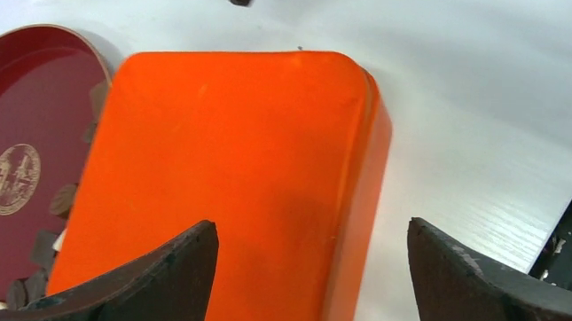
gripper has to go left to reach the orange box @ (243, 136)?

yes

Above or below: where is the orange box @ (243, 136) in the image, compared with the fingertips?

above

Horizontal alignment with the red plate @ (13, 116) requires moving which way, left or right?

left

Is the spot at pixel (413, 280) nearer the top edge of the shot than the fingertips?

no

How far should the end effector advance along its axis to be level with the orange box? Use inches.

approximately 3 in

